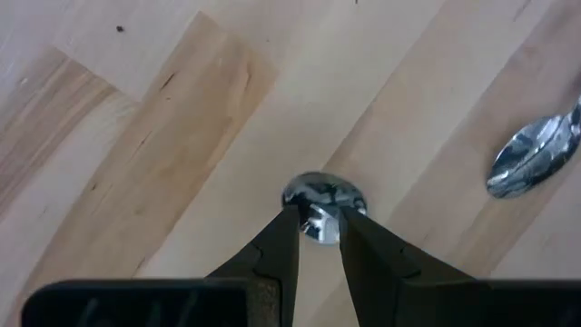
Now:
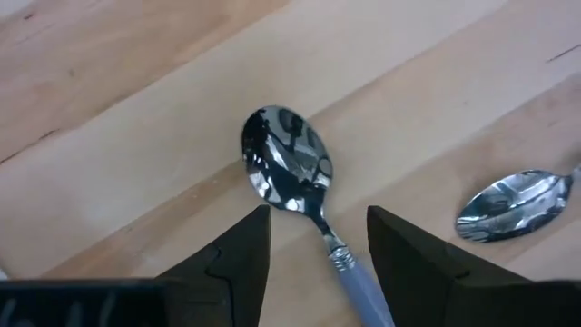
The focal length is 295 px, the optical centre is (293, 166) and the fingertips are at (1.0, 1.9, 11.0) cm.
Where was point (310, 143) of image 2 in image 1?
[344, 191]
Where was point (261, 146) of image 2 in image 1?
[307, 211]
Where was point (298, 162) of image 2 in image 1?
[339, 207]
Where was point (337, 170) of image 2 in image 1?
[367, 192]
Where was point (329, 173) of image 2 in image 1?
[362, 201]
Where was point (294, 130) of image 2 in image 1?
[329, 190]
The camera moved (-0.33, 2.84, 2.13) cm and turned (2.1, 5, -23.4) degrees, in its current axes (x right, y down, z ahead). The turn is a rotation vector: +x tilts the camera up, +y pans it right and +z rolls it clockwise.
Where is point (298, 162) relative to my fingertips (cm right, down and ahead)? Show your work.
In image 1: (339, 207)
Lens distortion: small
Without the rotation = (339, 207) rotated by (-2.1, -5, 23.4) degrees = (292, 227)
Parallax in y = 227 - 162 = 65 px
Pixels from centre = 227 - 166 = 61 px
Depth = (focal length * move down - pixels from centre * move ahead) / parallax = (295 * 2.84 - 61 * 2.13) / 65 = (837.8 - 129.93) / 65 = 707.87 / 65 = 10.9 cm
Right of the camera = (x - centre x) * depth / focal length = (298 - 293) * 10.9 / 295 = 0.2 cm
Down from the camera = (y - centre y) * depth / focal length = (162 - 166) * 10.9 / 295 = -0.1 cm
From the fingertips = (right, down, depth) - fingertips = (0.2, -0.1, 10.9) - (1.0, 1.9, 11.0) = (-0.8, -2.0, -0.1) cm
Between the fingers? no
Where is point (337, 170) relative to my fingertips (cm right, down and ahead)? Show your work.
In image 1: (367, 192)
Lens distortion: small
Without the rotation = (367, 192) rotated by (-2.1, -5, 23.4) degrees = (323, 224)
Parallax in y = 224 - 170 = 54 px
Pixels from centre = 224 - 166 = 58 px
Depth = (focal length * move down - pixels from centre * move ahead) / parallax = (295 * 2.84 - 58 * 2.13) / 54 = (837.8 - 123.54) / 54 = 714.26 / 54 = 13.2 cm
Right of the camera = (x - centre x) * depth / focal length = (337 - 293) * 13.2 / 295 = 2.0 cm
Down from the camera = (y - centre y) * depth / focal length = (170 - 166) * 13.2 / 295 = 0.2 cm
From the fingertips = (right, down, depth) - fingertips = (2.0, 0.2, 13.2) - (1.0, 1.9, 11.0) = (1.0, -1.7, 2.2) cm
Between the fingers? no
